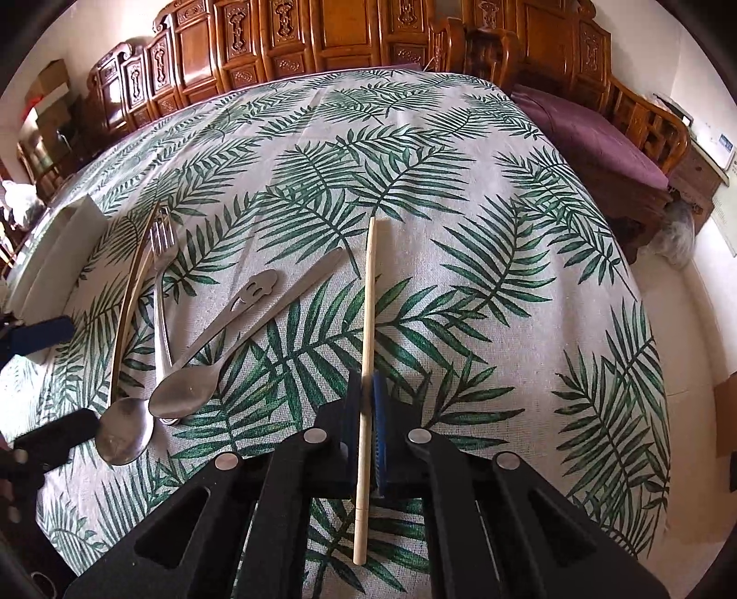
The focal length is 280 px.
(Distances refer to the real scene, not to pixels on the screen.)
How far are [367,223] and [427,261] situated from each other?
0.160 feet

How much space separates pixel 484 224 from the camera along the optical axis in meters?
0.176

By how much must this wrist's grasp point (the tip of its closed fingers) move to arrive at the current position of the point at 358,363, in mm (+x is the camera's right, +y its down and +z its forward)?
(-5, -12, 5)

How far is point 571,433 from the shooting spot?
4.17 inches

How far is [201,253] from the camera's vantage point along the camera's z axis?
0.181 metres

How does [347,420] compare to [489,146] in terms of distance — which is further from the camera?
[489,146]

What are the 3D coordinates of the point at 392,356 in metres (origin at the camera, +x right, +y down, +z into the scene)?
(0.012, 0.022, 0.135)

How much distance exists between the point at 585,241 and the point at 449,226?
0.378 ft

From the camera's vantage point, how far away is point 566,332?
13.3 cm

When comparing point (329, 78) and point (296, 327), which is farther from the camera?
point (329, 78)

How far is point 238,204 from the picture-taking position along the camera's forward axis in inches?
8.07

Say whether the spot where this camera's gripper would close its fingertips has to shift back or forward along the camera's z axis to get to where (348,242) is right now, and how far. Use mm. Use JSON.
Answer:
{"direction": "forward", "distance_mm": 44}

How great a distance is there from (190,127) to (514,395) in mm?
585

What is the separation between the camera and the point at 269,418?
0.404ft

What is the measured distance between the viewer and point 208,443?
0.116m

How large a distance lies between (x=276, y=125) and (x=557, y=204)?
12.67 inches

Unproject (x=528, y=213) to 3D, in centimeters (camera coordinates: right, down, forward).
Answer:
(12.3, -7.4, 18.2)

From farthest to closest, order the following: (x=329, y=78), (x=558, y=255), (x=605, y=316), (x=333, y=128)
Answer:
1. (x=329, y=78)
2. (x=333, y=128)
3. (x=558, y=255)
4. (x=605, y=316)

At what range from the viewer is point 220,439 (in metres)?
0.118

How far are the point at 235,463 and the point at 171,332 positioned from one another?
12.6 cm

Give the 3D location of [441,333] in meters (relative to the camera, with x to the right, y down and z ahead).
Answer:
(0.037, 0.011, 0.139)

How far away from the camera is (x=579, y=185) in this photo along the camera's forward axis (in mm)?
203

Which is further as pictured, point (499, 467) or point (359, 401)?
point (359, 401)

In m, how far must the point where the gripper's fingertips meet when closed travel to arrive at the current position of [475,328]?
0.062

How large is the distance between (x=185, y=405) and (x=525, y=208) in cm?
26.2

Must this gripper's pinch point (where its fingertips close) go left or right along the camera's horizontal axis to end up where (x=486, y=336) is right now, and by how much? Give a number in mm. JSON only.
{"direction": "right", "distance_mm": 60}

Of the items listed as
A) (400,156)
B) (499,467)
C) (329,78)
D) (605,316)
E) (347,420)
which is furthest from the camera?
(329,78)
